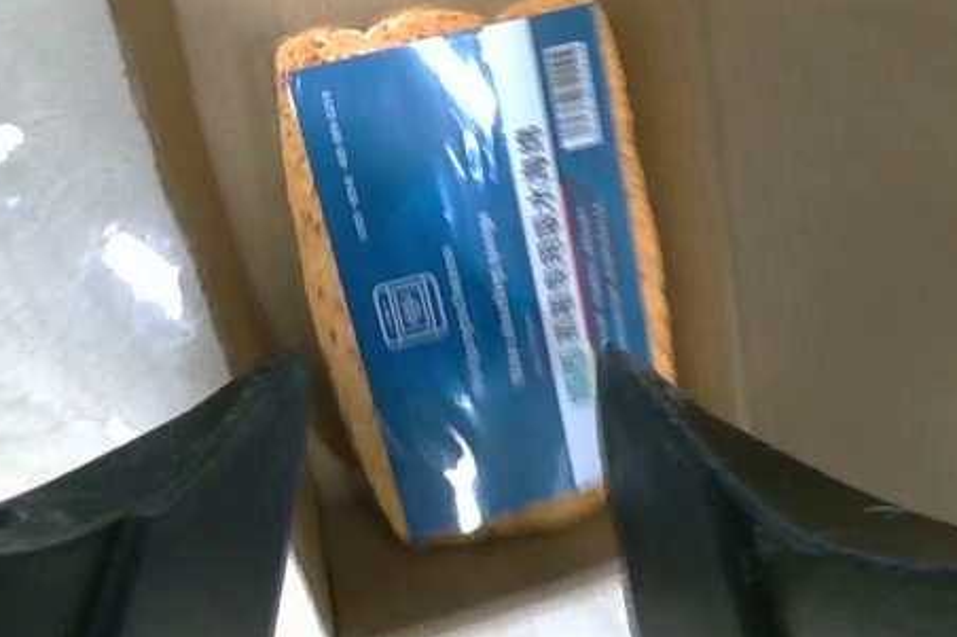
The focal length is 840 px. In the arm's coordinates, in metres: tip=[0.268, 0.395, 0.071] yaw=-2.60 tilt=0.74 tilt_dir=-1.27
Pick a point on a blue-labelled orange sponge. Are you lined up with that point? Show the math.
Blue-labelled orange sponge: at (471, 276)
Going straight down, the gripper lands at: (430, 338)
Error right in the image ≈ 0.009 m
Error up in the image ≈ 0.012 m
Image right, in the arm's axes = (cos(yaw), sin(yaw)) = (cos(-2.60), sin(-2.60)) = (-0.857, -0.516)
Image up, in the arm's axes = (-sin(yaw), cos(yaw)) = (0.516, -0.857)
Move = error right · image right + error up · image up = 0.009 · (-0.857, -0.516) + 0.012 · (0.516, -0.857) = (-0.002, -0.015) m
New position = tip + move = (0.268, 0.395) + (-0.002, -0.015) = (0.266, 0.380) m
Length of the move = √((-0.002)² + (-0.015)²) = 0.015 m
Lined up (within 0.02 m)? 0.015 < 0.02, so yes
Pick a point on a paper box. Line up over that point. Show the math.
Paper box: at (820, 64)
Going straight down, the gripper lands at: (430, 338)
Error right in the image ≈ 0.052 m
Error up in the image ≈ 0.051 m
Image right, in the arm's axes = (cos(yaw), sin(yaw)) = (cos(-2.60), sin(-2.60)) = (-0.857, -0.516)
Image up, in the arm's axes = (-sin(yaw), cos(yaw)) = (0.516, -0.857)
Move = error right · image right + error up · image up = 0.052 · (-0.857, -0.516) + 0.051 · (0.516, -0.857) = (-0.018, -0.071) m
New position = tip + move = (0.268, 0.395) + (-0.018, -0.071) = (0.250, 0.324) m
Length of the move = √((-0.018)² + (-0.071)²) = 0.073 m
Lined up before the move (within 0.02 m)? 0.073 ≥ 0.02, so no
